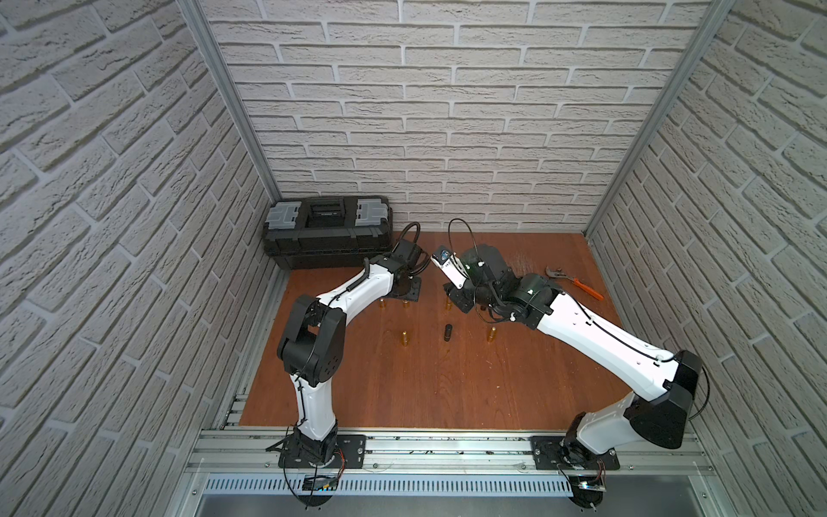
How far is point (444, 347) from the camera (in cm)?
92.8
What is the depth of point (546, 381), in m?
0.87
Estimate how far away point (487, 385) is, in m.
0.86
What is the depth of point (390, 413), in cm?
81.5
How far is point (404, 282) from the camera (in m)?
0.73
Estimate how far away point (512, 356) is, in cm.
91.4
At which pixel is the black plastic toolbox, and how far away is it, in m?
(331, 231), 0.983 m
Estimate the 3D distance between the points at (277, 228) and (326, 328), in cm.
61.6
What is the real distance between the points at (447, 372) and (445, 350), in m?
0.07
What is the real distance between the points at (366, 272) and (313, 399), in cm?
24.9
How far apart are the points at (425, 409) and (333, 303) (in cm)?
45.8
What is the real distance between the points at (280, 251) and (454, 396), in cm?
69.5
